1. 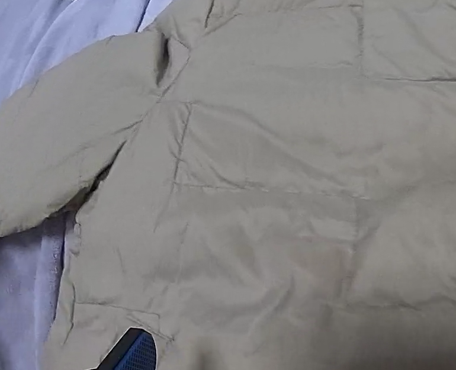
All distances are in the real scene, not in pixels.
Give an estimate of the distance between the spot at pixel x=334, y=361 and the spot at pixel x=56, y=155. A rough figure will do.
Approx. 237 millimetres.
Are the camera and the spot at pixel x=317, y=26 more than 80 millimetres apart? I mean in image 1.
Yes.
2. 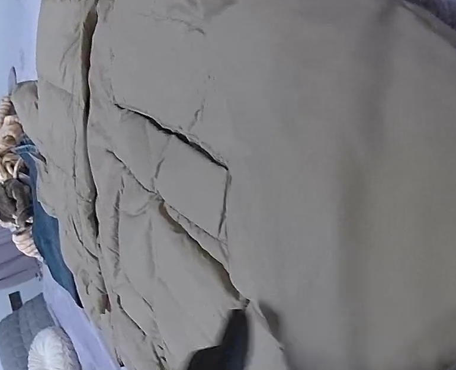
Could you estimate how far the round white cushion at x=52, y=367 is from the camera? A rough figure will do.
Approx. 1339 millimetres.
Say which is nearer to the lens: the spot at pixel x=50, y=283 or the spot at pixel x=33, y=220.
The spot at pixel x=33, y=220.
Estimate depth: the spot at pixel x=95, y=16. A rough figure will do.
Approx. 256 millimetres.
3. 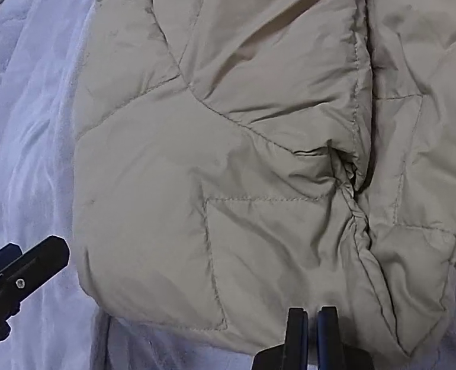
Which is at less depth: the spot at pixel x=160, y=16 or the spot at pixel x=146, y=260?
The spot at pixel x=146, y=260.
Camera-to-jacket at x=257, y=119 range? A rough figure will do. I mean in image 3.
Approx. 145 millimetres.
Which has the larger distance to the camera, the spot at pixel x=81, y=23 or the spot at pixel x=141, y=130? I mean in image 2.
The spot at pixel x=81, y=23.
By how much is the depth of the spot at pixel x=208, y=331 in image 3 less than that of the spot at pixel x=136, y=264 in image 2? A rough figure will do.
100 millimetres.
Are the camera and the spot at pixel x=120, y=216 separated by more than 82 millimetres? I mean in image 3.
Yes.
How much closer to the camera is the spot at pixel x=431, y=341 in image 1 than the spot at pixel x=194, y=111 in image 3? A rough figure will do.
51 millimetres.
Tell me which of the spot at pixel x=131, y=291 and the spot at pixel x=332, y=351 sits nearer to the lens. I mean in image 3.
The spot at pixel x=332, y=351.
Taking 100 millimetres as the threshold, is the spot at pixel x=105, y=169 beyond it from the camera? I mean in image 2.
Yes.
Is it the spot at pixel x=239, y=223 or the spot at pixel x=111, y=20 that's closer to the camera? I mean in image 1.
The spot at pixel x=239, y=223.
